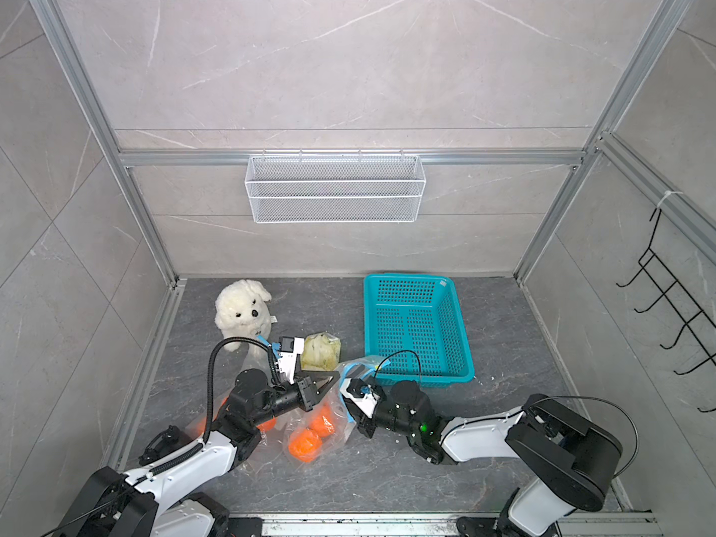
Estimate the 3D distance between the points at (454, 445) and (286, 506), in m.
0.397
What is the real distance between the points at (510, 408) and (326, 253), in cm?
69.7
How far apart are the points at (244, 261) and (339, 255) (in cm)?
31.6
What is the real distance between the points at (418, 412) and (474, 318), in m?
0.564
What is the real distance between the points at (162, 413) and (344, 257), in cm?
70.6
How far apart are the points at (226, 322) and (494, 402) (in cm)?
71.9
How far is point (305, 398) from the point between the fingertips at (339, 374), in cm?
10.8
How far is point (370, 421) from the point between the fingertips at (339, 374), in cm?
11.9
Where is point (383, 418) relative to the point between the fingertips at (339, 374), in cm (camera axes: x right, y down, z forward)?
9.1, 8.7, -0.9
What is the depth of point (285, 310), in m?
1.141
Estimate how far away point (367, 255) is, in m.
1.206
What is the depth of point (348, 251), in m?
1.198
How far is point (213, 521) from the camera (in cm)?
64.2
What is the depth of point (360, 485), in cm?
82.2
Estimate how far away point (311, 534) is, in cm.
76.8
